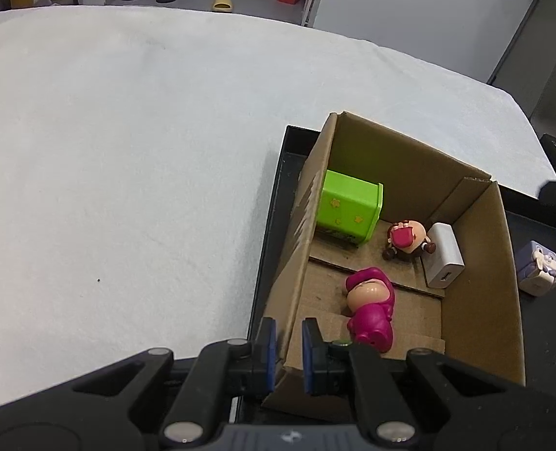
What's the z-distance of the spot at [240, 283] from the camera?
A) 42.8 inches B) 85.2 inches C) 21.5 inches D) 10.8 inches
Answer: D)
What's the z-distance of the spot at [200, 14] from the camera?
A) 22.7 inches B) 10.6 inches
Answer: A)
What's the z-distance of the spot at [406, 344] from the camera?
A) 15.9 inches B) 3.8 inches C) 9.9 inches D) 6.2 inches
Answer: C)
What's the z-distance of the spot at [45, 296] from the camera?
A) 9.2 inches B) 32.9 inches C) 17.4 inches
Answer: A)
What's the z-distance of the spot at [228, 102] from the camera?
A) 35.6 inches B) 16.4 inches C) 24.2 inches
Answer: B)
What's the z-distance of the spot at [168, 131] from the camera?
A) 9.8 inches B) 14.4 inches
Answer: B)
